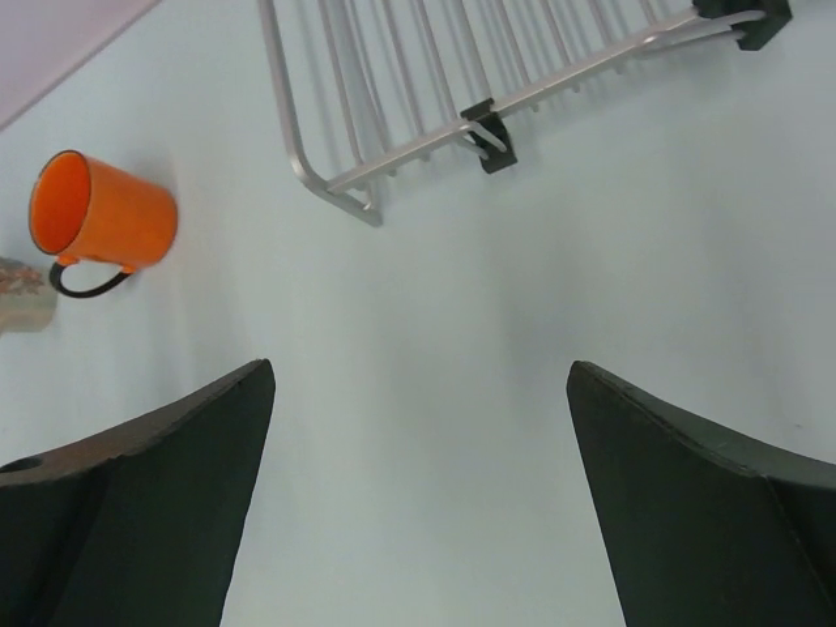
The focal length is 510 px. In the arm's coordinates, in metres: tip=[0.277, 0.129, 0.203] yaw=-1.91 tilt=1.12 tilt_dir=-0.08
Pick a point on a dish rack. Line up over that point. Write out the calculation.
Dish rack: pixel (494, 58)
Where the gripper would land: (568, 387)
Error right in the picture ~ -0.035 m
Error up in the picture ~ 0.229 m
Picture right, in the arm's axes = (cos(yaw), sin(yaw)) = (cos(-1.91), sin(-1.91)) = (-0.333, -0.943)
Picture up, in the arm's axes = (-sin(yaw), cos(yaw)) = (0.943, -0.333)
Move = error right * picture right + error up * picture up = -0.035 * (-0.333, -0.943) + 0.229 * (0.943, -0.333) = (0.228, -0.043) m
New position = tip + move = (0.277, 0.129) + (0.228, -0.043) = (0.505, 0.086) m
Length of the move = sqrt(0.228**2 + (-0.043)**2) = 0.232 m
Lined up to begin with (within 0.02 m)? 0.232 >= 0.02, so no
